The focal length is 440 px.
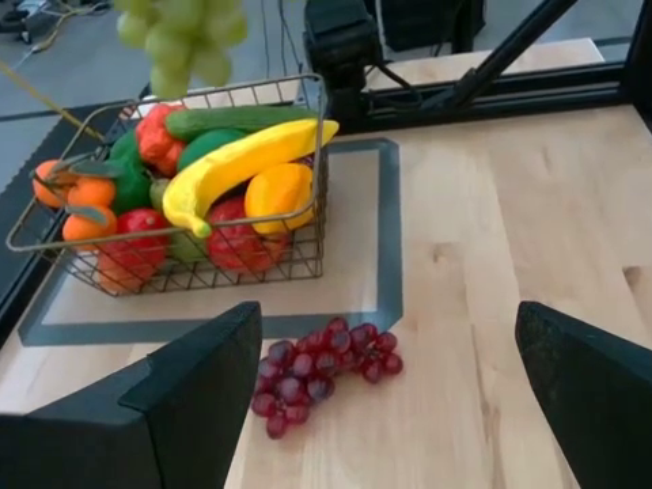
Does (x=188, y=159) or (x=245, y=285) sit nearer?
(x=188, y=159)

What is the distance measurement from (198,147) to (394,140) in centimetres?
25.9

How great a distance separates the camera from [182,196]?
1.156 ft

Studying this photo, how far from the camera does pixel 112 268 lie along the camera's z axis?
0.433m

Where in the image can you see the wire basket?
(198, 276)

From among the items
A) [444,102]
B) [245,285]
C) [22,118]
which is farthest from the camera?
[22,118]

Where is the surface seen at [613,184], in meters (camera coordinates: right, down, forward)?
(0.305, -0.064, 0.449)

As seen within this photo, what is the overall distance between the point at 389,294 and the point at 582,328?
1.109 ft

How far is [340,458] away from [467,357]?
131mm

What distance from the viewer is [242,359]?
0.305 ft

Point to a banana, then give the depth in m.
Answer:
(243, 167), 0.398 m

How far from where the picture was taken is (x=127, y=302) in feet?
1.597

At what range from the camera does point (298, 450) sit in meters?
0.344

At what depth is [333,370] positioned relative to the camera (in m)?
0.344

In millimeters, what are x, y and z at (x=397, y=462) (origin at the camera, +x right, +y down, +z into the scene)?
(53, 163, 323)

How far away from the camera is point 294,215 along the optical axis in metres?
0.341

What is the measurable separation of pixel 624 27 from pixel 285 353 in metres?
2.665

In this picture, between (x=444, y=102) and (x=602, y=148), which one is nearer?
(x=602, y=148)

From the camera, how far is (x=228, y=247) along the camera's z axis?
418 millimetres
